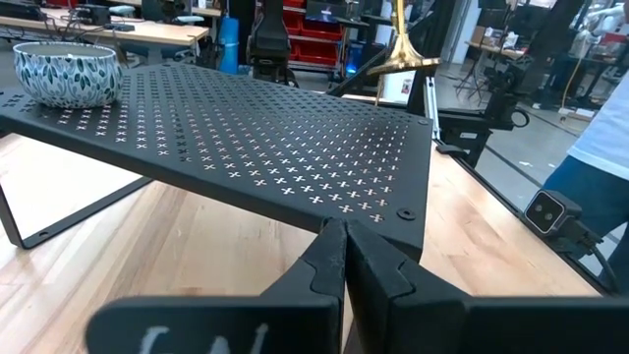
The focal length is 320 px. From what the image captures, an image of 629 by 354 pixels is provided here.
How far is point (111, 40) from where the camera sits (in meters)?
1.94

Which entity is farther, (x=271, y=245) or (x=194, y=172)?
(x=271, y=245)

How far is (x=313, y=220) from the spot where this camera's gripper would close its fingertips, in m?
0.04

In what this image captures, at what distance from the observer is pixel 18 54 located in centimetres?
20.2

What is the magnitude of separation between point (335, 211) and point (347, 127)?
11.5cm

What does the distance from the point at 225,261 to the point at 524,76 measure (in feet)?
2.64

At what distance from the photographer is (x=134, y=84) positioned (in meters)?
0.28

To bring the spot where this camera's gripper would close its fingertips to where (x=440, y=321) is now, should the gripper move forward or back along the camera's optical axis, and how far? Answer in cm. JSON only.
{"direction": "back", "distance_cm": 6.7}

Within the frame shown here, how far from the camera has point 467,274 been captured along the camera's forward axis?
0.33m

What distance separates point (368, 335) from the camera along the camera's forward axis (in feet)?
0.26

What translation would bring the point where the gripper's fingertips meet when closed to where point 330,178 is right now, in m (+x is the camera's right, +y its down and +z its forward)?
(-0.003, -0.020, 0.067)

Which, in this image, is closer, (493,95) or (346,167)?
(346,167)

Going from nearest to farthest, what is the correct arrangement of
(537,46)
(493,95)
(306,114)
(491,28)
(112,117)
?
(112,117), (306,114), (537,46), (493,95), (491,28)

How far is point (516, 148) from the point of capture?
2798 mm

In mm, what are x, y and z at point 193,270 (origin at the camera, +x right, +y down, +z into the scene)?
(-110, 81, 282)

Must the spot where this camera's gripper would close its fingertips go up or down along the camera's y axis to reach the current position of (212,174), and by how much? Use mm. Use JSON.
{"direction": "up", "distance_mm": 22}

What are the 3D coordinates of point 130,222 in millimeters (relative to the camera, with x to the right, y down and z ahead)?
(-190, 44, 321)

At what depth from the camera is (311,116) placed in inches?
10.37

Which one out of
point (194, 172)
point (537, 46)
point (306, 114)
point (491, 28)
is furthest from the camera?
point (491, 28)

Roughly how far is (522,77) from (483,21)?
3.73m

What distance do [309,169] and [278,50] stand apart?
56.3 centimetres

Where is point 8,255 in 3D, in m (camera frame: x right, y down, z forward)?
(-0.257, 0.063, 0.263)

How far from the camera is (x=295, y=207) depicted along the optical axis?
0.494ft

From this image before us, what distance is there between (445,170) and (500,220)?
0.479 feet

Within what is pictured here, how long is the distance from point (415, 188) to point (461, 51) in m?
4.49

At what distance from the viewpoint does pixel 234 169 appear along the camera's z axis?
174 millimetres

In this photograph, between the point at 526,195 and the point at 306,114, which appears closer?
the point at 306,114
